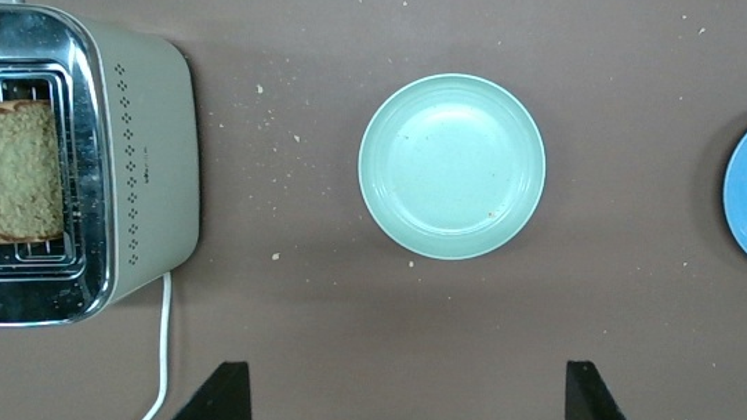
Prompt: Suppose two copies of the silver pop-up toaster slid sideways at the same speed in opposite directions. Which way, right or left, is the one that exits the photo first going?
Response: Left

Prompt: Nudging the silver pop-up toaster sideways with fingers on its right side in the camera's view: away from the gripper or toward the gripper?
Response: Away from the gripper

